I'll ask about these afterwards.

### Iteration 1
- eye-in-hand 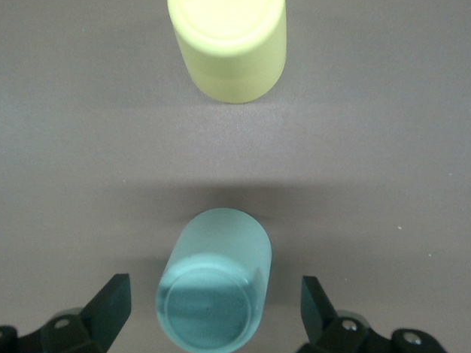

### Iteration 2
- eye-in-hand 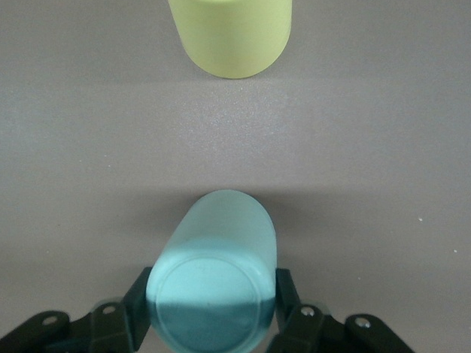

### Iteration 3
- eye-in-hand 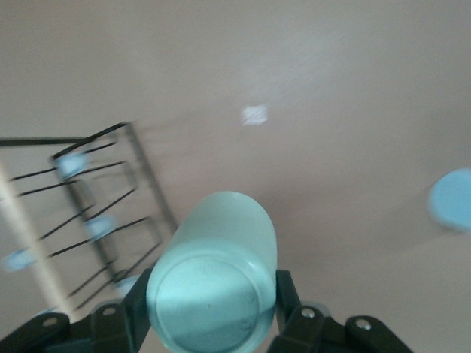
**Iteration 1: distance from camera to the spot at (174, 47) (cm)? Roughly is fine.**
about 22 centimetres

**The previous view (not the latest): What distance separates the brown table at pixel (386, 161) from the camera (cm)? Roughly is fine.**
about 19 centimetres

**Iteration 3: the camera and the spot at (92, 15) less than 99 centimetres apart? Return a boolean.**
true

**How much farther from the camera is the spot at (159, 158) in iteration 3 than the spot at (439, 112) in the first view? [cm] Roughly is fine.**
21 centimetres

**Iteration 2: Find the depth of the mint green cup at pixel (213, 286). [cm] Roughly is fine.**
about 12 centimetres

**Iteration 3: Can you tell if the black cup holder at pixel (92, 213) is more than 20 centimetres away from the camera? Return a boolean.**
true

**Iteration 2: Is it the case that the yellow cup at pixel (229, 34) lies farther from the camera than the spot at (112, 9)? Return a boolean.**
false

